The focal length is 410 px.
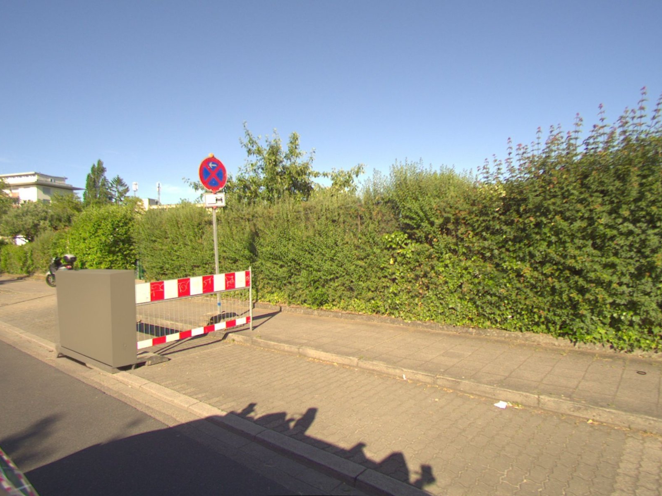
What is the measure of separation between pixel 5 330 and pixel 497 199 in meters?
9.21

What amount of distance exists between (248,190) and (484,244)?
6958 mm

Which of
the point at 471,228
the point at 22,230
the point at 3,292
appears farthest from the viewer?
the point at 22,230

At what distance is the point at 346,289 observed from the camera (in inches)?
308

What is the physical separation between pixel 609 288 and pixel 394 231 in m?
3.13

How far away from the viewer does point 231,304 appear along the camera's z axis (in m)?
9.24

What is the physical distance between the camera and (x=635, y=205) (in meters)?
4.77

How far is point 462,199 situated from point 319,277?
3.17m

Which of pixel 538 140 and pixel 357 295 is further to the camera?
pixel 357 295

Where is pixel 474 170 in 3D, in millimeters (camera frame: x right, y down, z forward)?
(2258, -1185, 6593)

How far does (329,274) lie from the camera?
315 inches

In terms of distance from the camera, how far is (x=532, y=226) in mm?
5690

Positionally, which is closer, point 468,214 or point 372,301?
point 468,214

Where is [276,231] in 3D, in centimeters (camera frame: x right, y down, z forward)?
(-115, -33, 863)

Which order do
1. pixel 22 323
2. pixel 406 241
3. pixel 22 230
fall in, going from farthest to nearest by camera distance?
pixel 22 230 > pixel 22 323 > pixel 406 241

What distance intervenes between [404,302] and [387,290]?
0.54 m

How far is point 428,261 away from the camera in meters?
6.74

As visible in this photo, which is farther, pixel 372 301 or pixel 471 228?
pixel 372 301

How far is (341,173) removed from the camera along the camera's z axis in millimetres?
13654

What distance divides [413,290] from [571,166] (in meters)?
2.91

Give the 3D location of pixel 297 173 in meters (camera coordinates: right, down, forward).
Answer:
(-0.94, -2.00, 11.39)

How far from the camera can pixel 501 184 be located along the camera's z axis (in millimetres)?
6073

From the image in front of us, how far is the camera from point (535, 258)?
5622mm
